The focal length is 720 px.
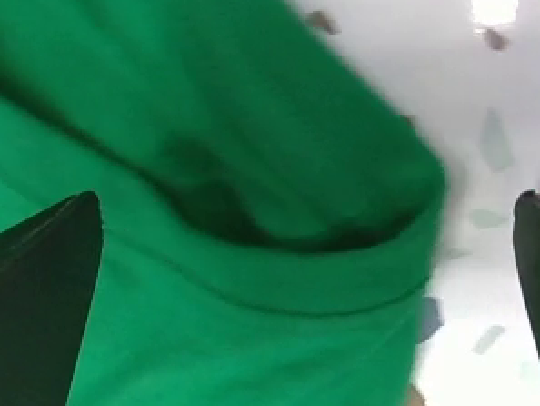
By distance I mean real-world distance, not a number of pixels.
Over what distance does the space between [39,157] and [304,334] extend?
7.5 cm

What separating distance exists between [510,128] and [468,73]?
1.5 centimetres

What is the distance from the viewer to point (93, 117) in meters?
0.156

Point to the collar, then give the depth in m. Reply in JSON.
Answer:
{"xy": [317, 261], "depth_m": 0.166}

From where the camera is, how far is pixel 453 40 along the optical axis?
0.454ft

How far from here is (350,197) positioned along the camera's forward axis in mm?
159

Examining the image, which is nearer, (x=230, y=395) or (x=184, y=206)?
(x=184, y=206)

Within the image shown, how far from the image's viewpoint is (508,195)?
0.508 feet

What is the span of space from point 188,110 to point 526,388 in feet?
0.362

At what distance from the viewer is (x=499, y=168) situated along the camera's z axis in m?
0.152

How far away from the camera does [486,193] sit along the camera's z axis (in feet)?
0.510

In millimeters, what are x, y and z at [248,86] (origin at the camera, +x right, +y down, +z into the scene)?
(-4, -24, 146)

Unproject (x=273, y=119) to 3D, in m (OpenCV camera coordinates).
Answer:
(0.001, -0.018, 0.150)

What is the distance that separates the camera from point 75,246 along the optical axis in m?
0.137

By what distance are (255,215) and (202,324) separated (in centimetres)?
3.5

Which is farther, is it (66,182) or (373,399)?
(373,399)

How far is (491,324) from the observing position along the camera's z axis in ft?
0.571

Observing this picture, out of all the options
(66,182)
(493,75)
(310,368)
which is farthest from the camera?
(310,368)
